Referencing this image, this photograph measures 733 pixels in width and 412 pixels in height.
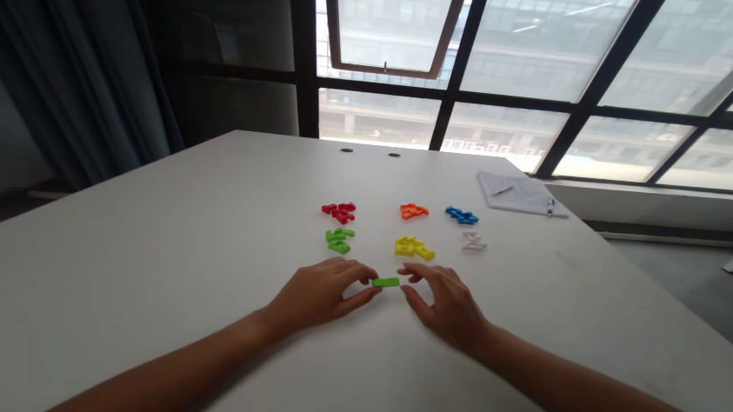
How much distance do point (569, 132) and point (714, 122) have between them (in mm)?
941

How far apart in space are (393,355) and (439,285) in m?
0.117

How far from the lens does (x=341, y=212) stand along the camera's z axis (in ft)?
2.071

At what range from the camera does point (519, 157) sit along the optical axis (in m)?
1.958

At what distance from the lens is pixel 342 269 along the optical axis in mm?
354

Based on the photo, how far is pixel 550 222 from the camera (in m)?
0.680

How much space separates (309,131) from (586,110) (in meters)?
1.711

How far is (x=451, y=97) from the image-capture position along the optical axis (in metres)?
1.448

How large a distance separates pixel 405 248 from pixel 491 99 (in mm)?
1480

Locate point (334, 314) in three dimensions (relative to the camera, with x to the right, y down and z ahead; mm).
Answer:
(-37, 178, 349)

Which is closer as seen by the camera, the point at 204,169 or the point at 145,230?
the point at 145,230

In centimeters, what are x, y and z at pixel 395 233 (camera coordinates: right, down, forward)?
(6.4, 7.8, 58.3)

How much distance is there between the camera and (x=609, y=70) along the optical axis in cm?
136.0

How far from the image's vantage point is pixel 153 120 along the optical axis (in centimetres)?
162.5

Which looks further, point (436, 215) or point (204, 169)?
point (204, 169)

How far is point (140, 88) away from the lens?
4.897 feet

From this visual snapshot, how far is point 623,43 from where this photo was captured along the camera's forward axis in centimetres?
126.2

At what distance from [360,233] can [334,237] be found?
0.195 feet

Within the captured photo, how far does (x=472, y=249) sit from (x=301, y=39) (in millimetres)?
1621

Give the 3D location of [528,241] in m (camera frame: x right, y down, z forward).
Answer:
(0.367, 0.106, 0.593)
